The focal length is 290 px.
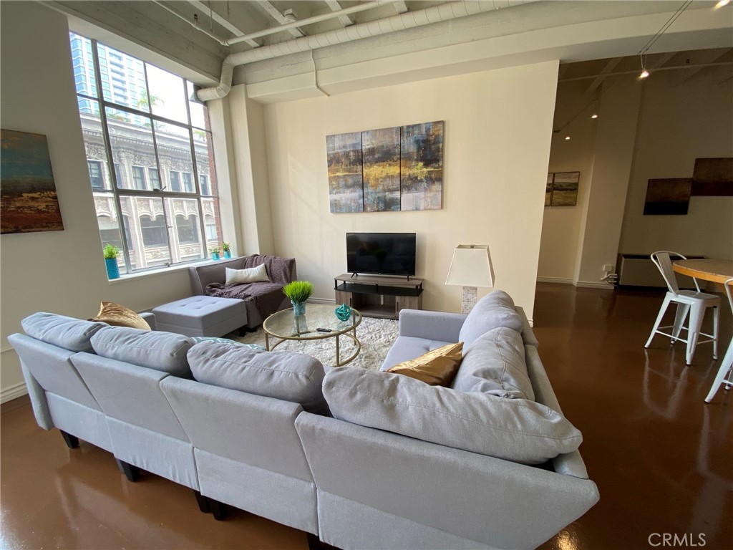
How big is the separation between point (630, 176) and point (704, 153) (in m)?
0.97

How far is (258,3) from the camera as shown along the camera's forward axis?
10.8ft

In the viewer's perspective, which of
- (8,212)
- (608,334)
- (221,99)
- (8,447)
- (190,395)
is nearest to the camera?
(190,395)

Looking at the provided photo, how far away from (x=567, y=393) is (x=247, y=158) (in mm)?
4792

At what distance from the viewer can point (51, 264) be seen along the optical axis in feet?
8.64

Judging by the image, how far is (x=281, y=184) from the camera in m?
4.71

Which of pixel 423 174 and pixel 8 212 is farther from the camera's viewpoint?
pixel 423 174

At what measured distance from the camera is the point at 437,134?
3.73m

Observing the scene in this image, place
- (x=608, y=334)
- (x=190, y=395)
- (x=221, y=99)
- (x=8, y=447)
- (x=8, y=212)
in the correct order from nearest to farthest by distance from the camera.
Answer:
(x=190, y=395) → (x=8, y=447) → (x=8, y=212) → (x=608, y=334) → (x=221, y=99)

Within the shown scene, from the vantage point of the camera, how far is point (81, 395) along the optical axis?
160cm

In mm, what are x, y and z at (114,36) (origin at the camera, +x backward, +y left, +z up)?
(-2965, 2547, 2417)

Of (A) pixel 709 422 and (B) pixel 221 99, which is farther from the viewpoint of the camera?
(B) pixel 221 99

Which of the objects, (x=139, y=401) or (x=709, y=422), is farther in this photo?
(x=709, y=422)

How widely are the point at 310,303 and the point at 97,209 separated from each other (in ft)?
8.97

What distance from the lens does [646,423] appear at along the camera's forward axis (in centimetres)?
200

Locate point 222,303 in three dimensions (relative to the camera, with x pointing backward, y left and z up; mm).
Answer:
(-3393, 1662, -328)

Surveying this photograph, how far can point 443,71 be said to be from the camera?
3.46 meters

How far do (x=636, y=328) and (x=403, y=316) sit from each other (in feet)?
10.5

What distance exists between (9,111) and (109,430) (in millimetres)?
2727

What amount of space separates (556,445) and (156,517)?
1832 millimetres

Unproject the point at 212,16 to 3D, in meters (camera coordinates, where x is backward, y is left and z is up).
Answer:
(-3.14, 1.66, 2.77)

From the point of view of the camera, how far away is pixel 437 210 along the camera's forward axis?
3.95 m

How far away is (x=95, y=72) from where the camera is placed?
3.10 meters
